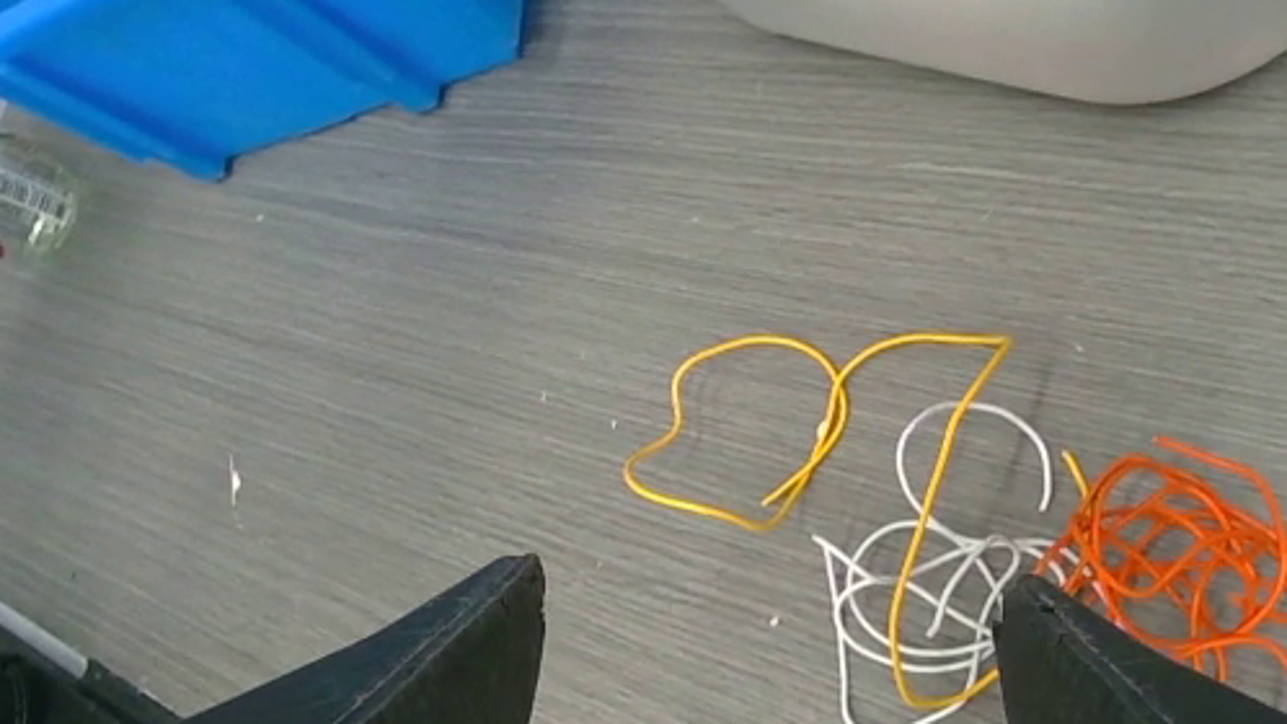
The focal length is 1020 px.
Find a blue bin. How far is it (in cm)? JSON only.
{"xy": [197, 9], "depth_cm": 36.4}
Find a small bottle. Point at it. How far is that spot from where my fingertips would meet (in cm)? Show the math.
Where the fingertips would meet: at (765, 595), depth ≈ 14.9 cm
Small bottle: at (14, 190), depth ≈ 50.3 cm
Forward = object depth − fingertip depth = 50.3 − 14.9 = 35.4 cm
Right of the fingertips ≈ -38.5 cm
Down from the fingertips ≈ -16.0 cm
Straight-line distance = √(forward² + right² + down²) = √(35.4² + (-38.5)² + (-16.0)²) = 54.7 cm
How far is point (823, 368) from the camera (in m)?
0.325
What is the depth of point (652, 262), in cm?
36.3
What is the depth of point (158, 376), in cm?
47.5
